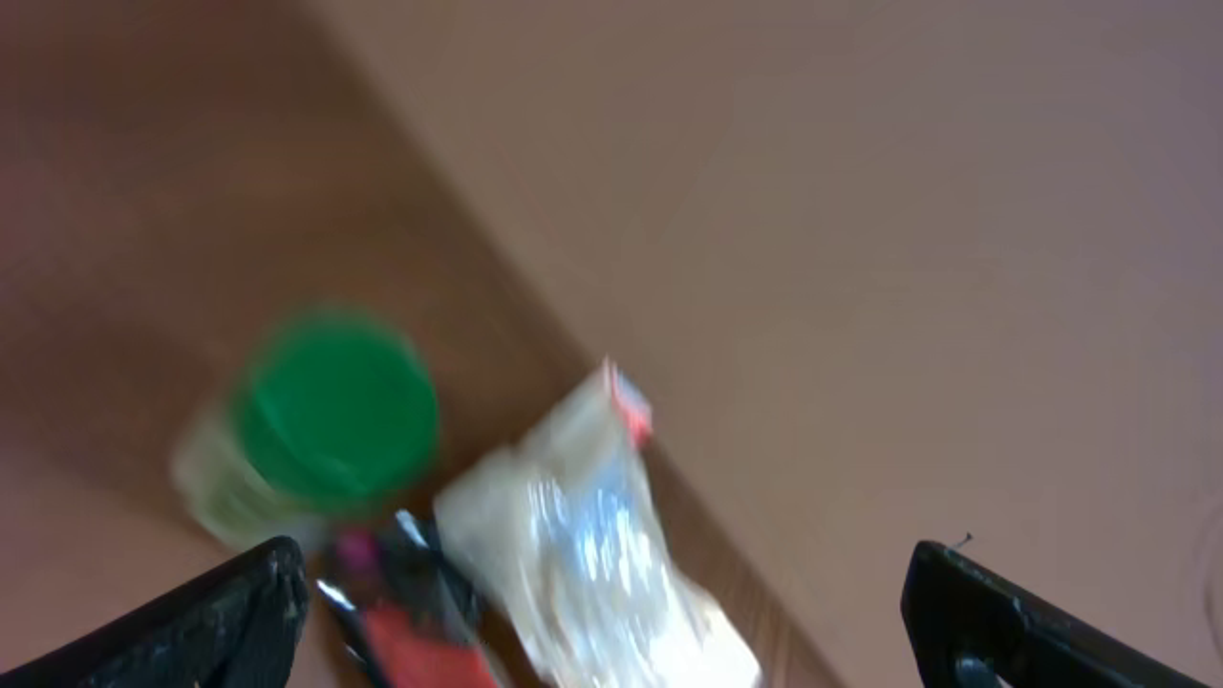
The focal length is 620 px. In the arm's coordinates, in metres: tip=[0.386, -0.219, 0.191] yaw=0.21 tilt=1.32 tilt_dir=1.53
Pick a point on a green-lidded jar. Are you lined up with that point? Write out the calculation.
Green-lidded jar: at (327, 430)
Spot straight below the gripper: below the picture
Error right in the picture ≈ -0.014 m
Error up in the picture ≈ 0.086 m
Picture right, in the arm's axes = (cos(yaw), sin(yaw)) = (cos(0.21), sin(0.21)) = (0.978, 0.208)
Picture up, in the arm's axes = (-sin(yaw), cos(yaw)) = (-0.208, 0.978)
Move = error right × picture right + error up × picture up = -0.014 × (0.978, 0.208) + 0.086 × (-0.208, 0.978) = (-0.032, 0.081) m
Goal = tip + move = (0.386, -0.219) + (-0.032, 0.081) = (0.354, -0.138) m
Distance to move = √((-0.032)² + 0.081²) = 0.087 m
Lined up (within 0.02 m)? 0.087 ≥ 0.02, so no
